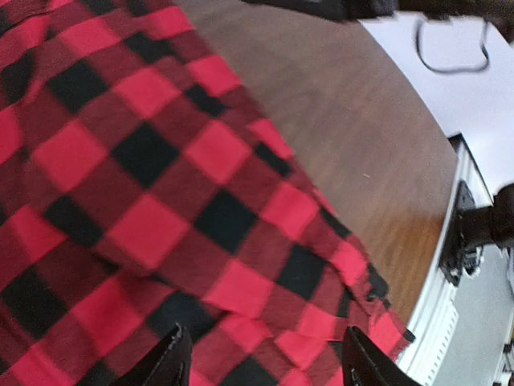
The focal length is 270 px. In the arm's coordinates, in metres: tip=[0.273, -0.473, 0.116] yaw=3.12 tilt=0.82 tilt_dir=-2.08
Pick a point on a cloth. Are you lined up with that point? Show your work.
Cloth: pixel (159, 205)
Spot straight below the gripper: (205, 310)
Offset right in the picture ≈ -0.038 m
Offset up in the picture ≈ 0.069 m
Picture right, in the arm's axes = (cos(yaw), sin(yaw)) = (cos(3.12), sin(3.12)) = (-1.000, 0.022)
Picture up, in the arm's axes = (-sin(yaw), cos(yaw)) = (-0.022, -1.000)
Move = offset right × picture right + offset up × picture up = -0.038 × (-1.000, 0.022) + 0.069 × (-0.022, -1.000) = (0.036, -0.070) m
New position = tip + move = (0.273, -0.473) + (0.036, -0.070) = (0.309, -0.543) m
Distance to move = √(0.036² + (-0.070)²) = 0.079 m
Lined up (within 0.02 m)? 0.079 ≥ 0.02, so no
